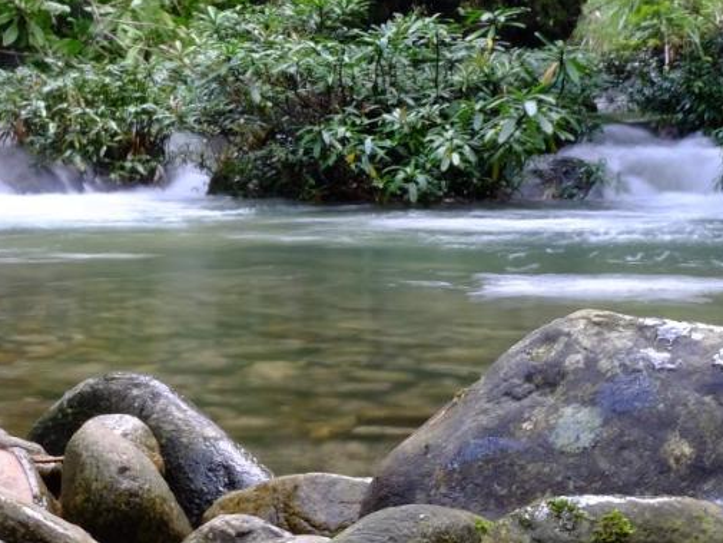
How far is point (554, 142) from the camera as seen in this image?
456 inches

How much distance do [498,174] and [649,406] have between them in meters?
8.34

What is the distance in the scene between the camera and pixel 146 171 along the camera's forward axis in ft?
37.6

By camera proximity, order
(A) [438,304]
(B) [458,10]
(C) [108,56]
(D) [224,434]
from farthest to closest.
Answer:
(B) [458,10], (C) [108,56], (A) [438,304], (D) [224,434]

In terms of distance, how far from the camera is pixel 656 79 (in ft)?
42.7

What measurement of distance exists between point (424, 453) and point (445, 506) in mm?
223

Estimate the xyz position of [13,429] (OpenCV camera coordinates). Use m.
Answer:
(-0.86, 0.39, 3.83)

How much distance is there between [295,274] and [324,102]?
4493mm

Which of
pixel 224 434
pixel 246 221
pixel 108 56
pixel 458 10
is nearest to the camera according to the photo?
pixel 224 434

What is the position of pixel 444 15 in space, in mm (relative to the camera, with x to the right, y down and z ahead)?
(862, -2682, 16456)

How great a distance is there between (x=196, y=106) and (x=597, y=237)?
363cm

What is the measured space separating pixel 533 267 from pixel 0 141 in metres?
5.46

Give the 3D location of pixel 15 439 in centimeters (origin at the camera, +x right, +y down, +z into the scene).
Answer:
(-76, 37, 337)

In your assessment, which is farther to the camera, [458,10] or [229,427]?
[458,10]

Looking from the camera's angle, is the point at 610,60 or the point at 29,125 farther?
the point at 610,60

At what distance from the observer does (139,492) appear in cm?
285

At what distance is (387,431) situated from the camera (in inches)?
151

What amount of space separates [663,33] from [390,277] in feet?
31.6

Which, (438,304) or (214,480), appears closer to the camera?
(214,480)

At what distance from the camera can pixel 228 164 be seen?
11.4 meters

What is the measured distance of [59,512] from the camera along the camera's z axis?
117 inches

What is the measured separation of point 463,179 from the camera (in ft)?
36.2

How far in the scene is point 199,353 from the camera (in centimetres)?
485
